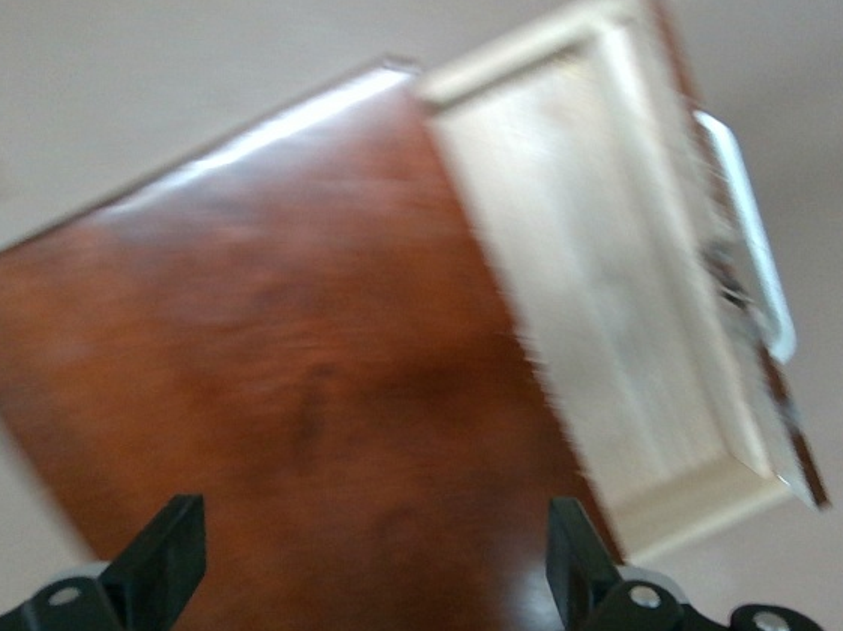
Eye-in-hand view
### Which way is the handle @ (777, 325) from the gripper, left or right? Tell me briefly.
For alignment with the handle @ (777, 325), the direction of travel is right.

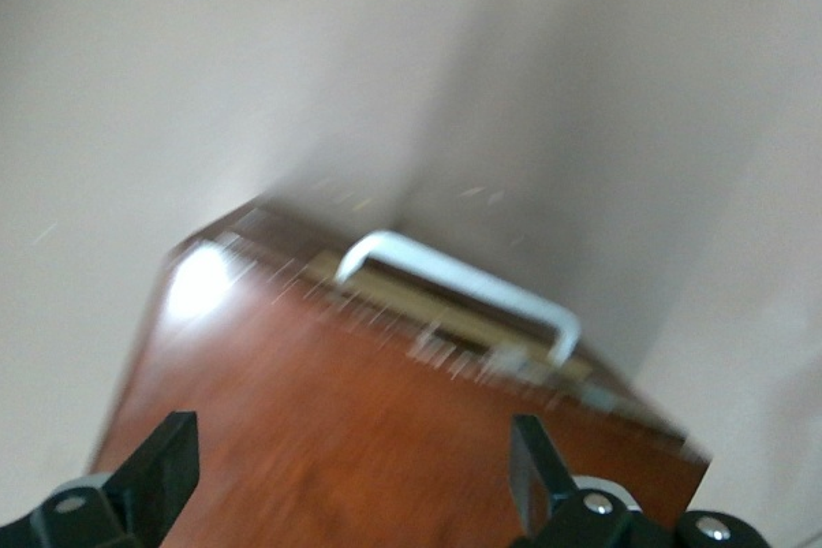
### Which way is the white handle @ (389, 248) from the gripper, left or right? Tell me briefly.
For alignment with the white handle @ (389, 248), the direction of travel is right.

